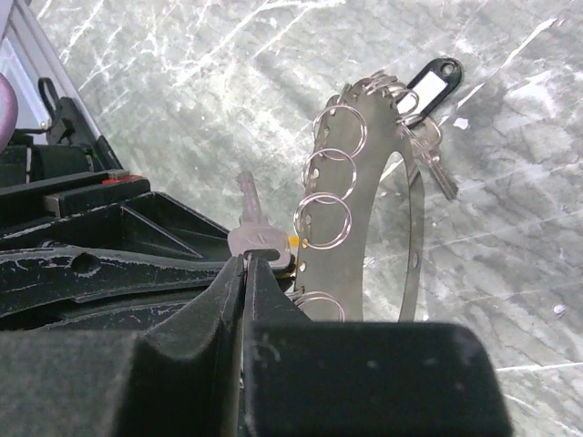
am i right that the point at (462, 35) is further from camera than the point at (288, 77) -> no
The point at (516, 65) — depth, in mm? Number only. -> 215
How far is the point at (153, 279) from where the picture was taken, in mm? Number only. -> 144
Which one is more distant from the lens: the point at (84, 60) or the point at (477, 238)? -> point at (84, 60)
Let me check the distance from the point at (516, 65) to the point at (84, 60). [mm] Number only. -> 434
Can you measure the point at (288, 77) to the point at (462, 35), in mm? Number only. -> 117
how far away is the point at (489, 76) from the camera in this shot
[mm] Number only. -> 223
